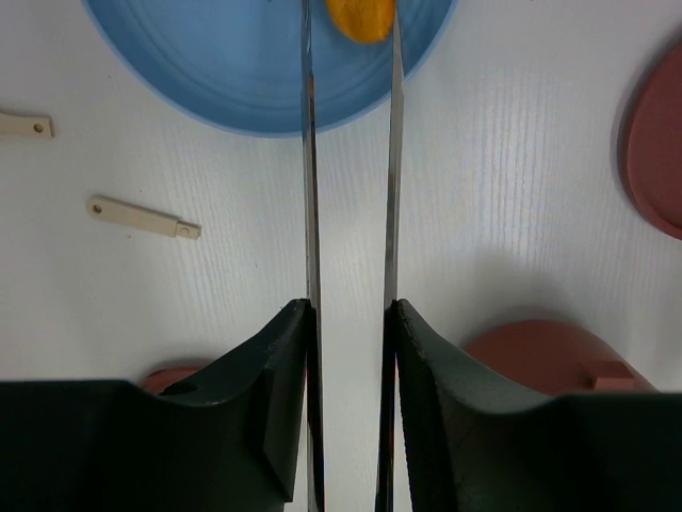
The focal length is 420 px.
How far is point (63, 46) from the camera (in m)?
0.24
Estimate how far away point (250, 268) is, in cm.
28.9
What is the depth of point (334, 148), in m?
0.26
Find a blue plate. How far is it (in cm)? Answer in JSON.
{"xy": [221, 58], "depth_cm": 23.5}
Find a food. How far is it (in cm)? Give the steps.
Pixel: (363, 20)
Edge pixels: (334, 22), (392, 22)
Size in the image = 392 - 334 = 58 px
Physical size ≈ 3.1 cm
Distance = focal length × physical size / size in the image = 420 × 3.1 / 58 = 22.4 cm
